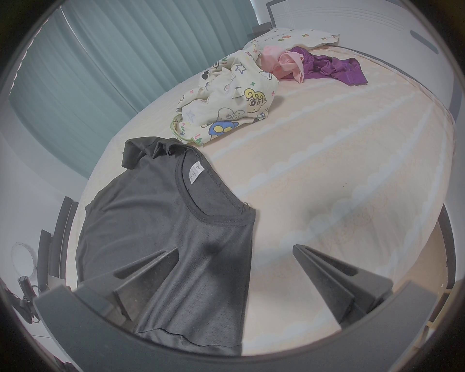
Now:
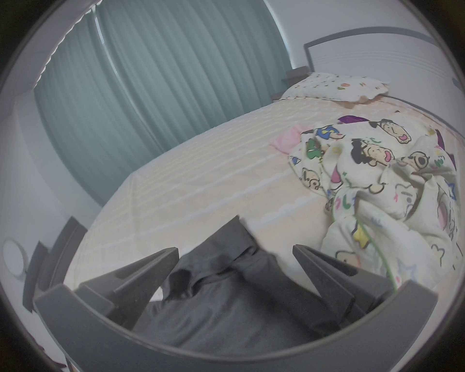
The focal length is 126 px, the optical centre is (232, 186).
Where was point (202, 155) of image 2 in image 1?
[165, 106]
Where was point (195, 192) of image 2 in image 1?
[157, 124]
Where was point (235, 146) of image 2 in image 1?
[186, 95]
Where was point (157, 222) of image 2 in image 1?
hidden
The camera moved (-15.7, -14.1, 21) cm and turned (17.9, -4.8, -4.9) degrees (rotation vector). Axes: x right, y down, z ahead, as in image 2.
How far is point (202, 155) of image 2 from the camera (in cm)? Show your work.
In image 1: (165, 106)
Lens distortion: too large to triangulate
Depth by eye ≈ 49.8 cm
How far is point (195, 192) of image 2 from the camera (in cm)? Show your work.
In image 1: (157, 124)
Lens distortion: too large to triangulate
Depth by eye ≈ 30.4 cm
